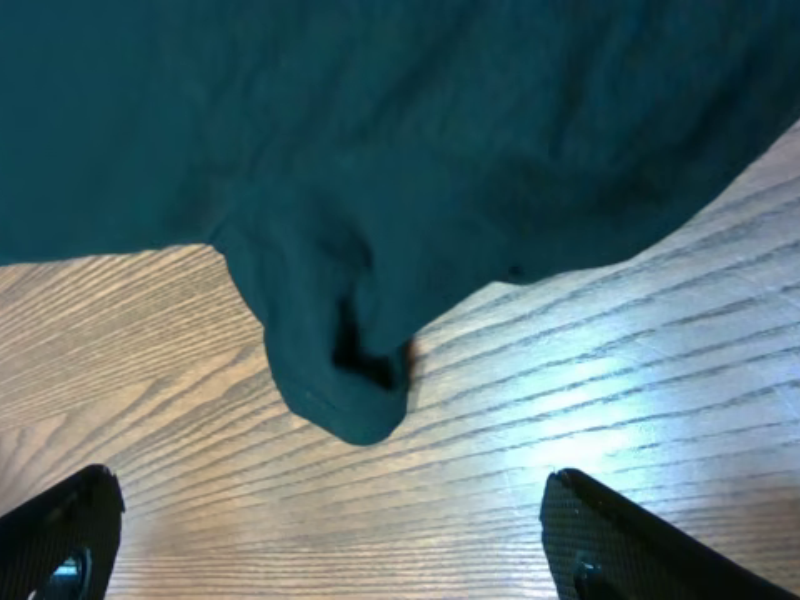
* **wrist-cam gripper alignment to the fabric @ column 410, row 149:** right 27 mm, up 40 mm
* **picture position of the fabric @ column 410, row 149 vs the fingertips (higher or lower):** higher
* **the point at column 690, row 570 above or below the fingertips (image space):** below
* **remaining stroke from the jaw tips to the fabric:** 120 mm
